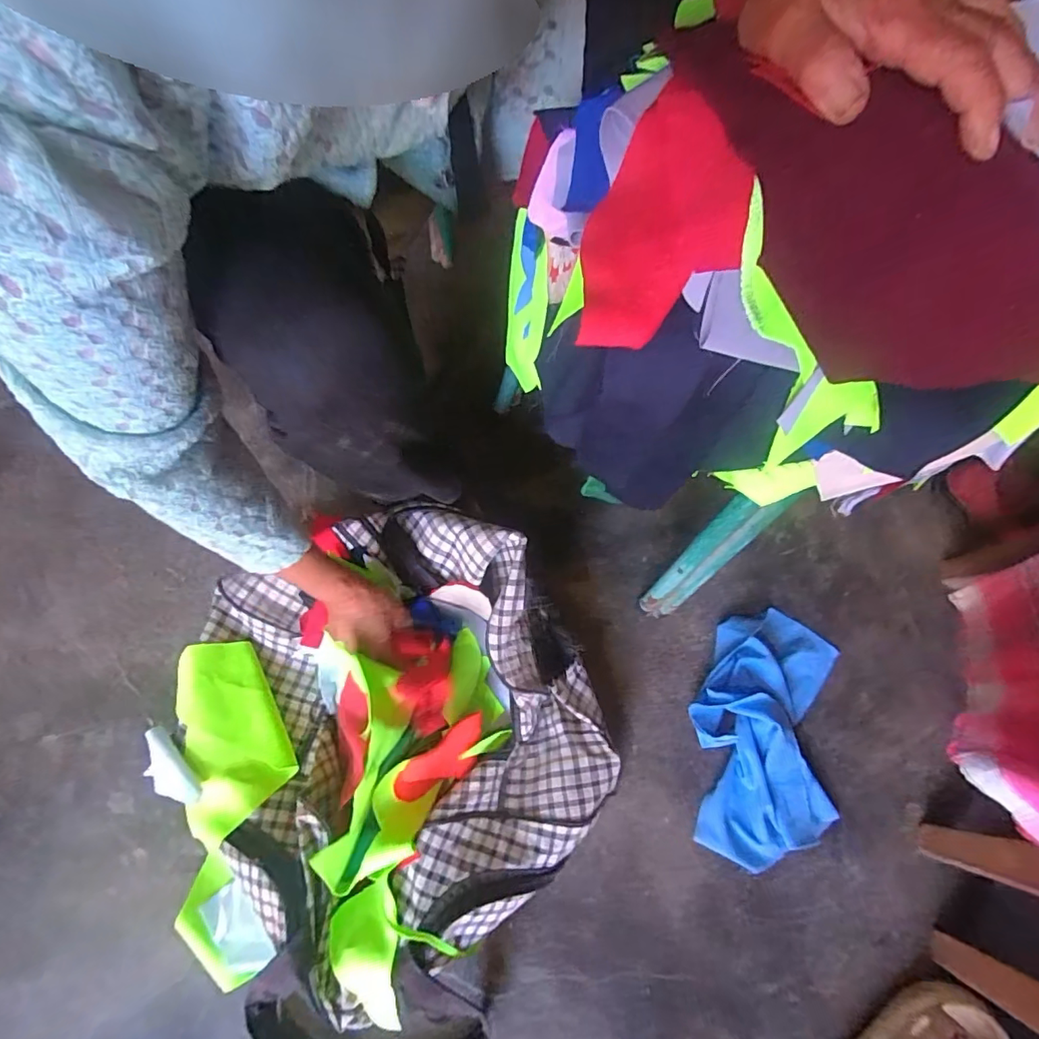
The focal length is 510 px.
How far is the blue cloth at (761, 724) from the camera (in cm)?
60.6
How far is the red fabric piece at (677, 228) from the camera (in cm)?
26.4
